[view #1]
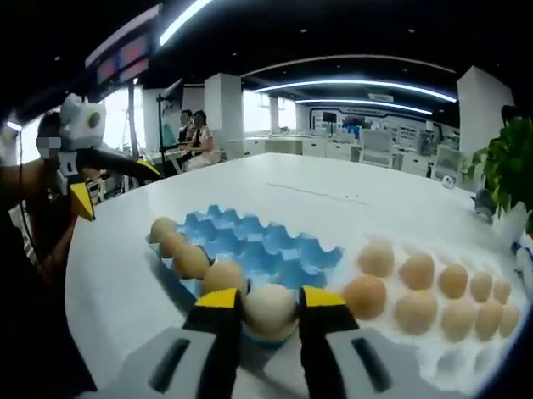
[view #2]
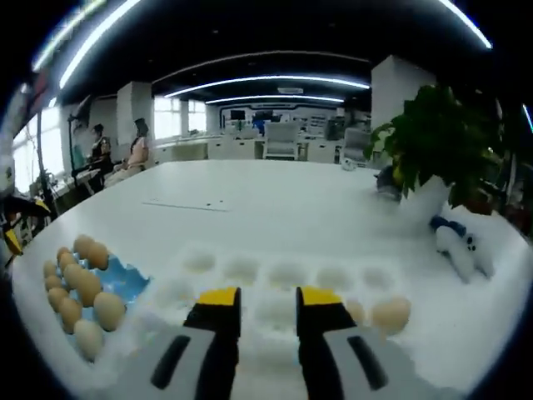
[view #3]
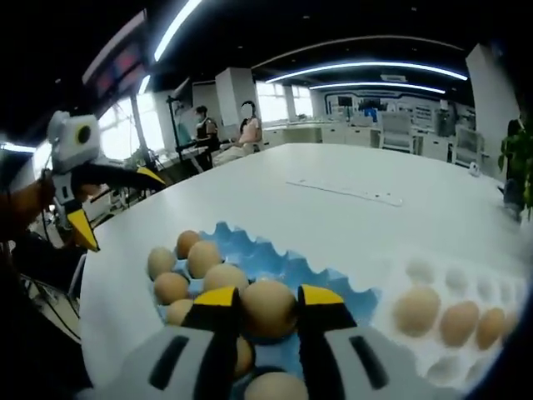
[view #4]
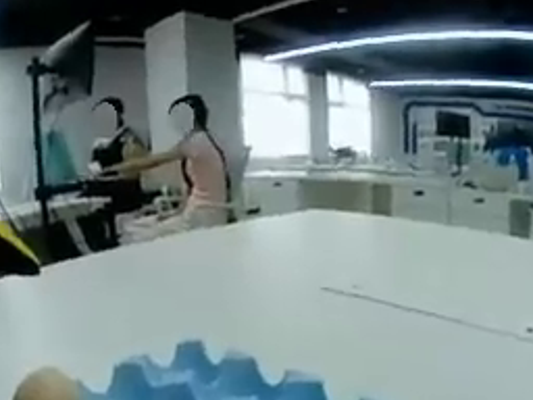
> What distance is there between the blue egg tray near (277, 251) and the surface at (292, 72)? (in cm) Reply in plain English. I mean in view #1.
Close to 507.1 centimetres.
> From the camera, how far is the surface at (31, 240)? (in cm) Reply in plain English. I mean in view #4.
Close to 189.6 centimetres.
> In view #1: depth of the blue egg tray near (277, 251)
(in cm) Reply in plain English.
Its depth is about 19.2 centimetres.
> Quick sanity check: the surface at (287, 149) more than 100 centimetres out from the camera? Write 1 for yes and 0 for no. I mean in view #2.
1
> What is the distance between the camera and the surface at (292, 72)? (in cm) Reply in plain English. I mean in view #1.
I'd say 383.6 centimetres.
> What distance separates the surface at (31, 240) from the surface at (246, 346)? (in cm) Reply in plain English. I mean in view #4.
191.8 centimetres
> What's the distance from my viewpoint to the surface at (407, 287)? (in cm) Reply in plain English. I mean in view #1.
Around 11.0 centimetres.
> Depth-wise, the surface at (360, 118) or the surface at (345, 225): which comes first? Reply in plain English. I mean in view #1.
The surface at (345, 225) is nearer the lens.
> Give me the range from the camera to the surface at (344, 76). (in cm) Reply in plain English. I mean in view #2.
It's about 339.5 centimetres away.
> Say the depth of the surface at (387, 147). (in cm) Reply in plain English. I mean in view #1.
Roughly 189.0 centimetres from the viewpoint.
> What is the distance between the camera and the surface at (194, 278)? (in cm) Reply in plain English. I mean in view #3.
I'd estimate 16.8 centimetres.
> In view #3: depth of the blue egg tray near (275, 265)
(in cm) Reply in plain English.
About 18.6 centimetres.
